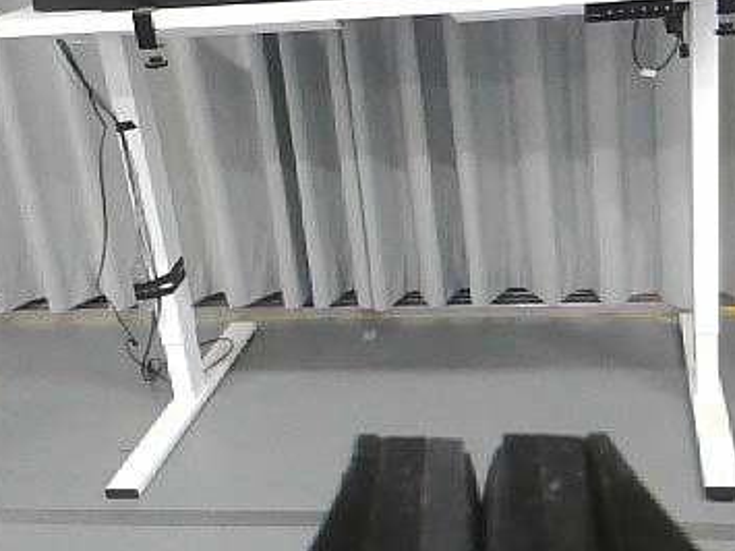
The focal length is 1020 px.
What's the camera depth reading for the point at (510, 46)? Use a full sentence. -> Seen from the camera, the point at (510, 46) lies at a depth of 7.1 ft.
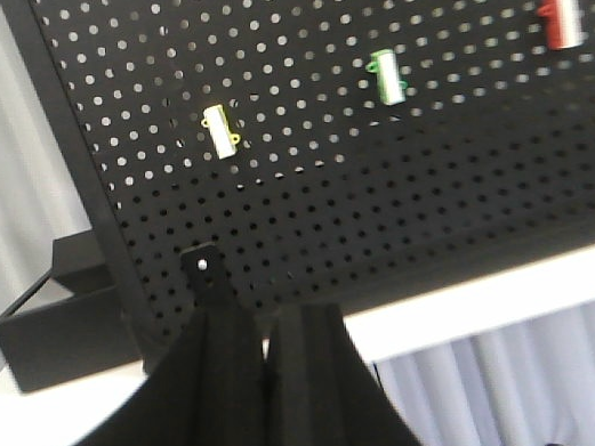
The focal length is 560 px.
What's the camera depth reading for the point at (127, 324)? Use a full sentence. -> Seen from the camera, the point at (127, 324) lies at a depth of 1.5 ft.
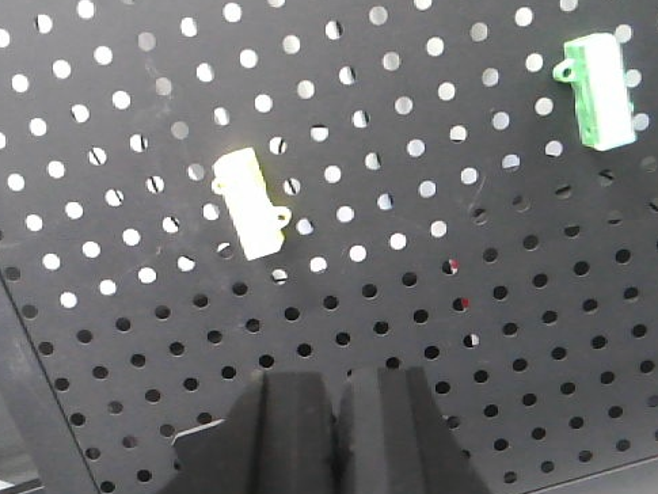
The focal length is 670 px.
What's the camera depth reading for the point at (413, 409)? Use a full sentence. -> Seen from the camera, the point at (413, 409) lies at a depth of 0.3 ft.
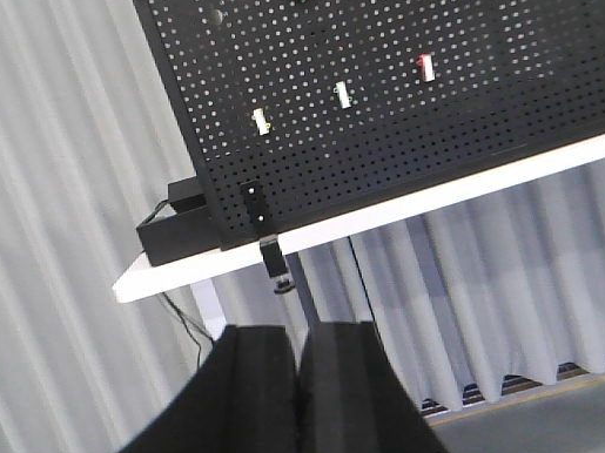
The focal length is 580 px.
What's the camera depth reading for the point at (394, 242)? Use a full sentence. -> Seen from the camera, the point at (394, 242) lies at a depth of 5.2 ft.
